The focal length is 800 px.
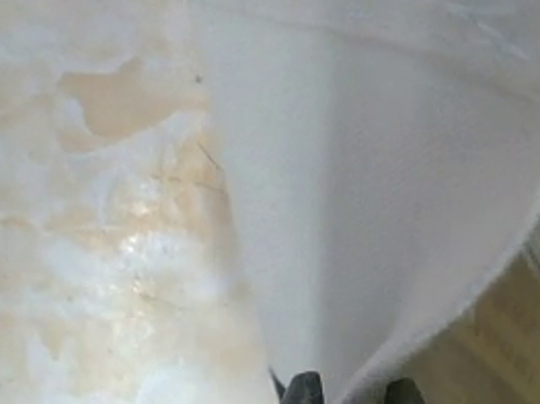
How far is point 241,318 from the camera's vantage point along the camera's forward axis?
346 mm

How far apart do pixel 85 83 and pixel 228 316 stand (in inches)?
4.34

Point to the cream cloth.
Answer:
(389, 134)

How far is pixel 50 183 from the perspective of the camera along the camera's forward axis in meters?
0.320

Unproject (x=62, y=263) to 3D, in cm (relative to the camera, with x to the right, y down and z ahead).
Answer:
(-8.2, 2.5, 32.9)

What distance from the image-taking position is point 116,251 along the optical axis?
331 millimetres

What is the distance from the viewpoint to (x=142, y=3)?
12.13 inches

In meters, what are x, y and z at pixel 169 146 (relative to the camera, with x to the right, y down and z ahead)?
(-0.038, -0.021, 0.323)

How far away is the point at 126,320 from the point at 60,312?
26 millimetres

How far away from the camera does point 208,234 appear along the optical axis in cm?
33.5

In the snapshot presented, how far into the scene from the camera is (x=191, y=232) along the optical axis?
1.093 feet

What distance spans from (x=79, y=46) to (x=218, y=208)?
0.080m

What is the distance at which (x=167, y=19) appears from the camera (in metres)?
0.311

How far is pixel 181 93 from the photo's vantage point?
1.044 ft
